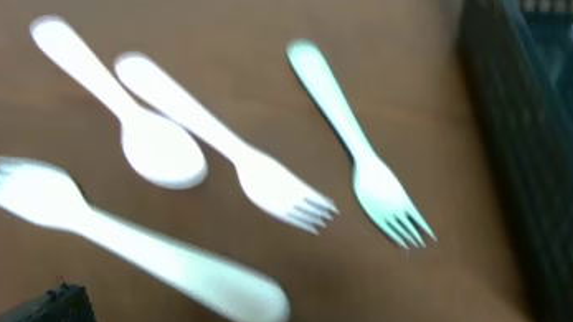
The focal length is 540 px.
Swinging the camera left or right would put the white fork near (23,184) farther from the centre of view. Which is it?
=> right
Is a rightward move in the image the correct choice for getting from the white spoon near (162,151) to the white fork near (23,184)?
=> no
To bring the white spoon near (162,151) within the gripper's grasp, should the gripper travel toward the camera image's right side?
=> no
